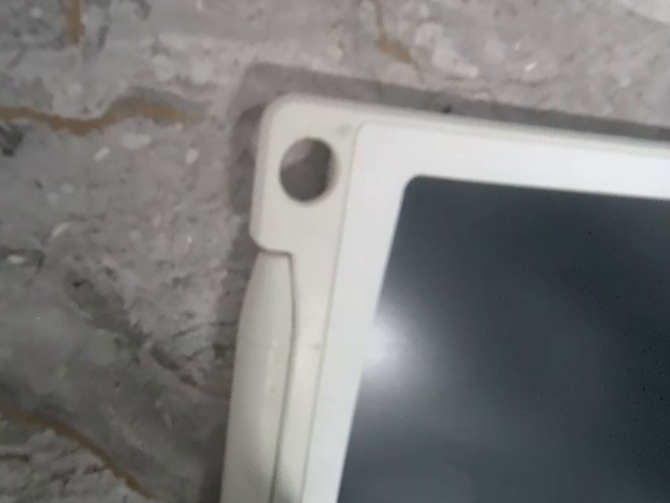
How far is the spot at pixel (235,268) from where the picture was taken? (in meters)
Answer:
0.075
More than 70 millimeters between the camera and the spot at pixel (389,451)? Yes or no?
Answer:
Yes.
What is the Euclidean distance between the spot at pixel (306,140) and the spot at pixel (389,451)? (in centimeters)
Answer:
4.7
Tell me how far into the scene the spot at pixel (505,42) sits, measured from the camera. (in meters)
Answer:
0.082
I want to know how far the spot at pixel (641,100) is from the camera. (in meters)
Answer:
0.094
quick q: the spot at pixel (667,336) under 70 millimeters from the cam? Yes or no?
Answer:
No.
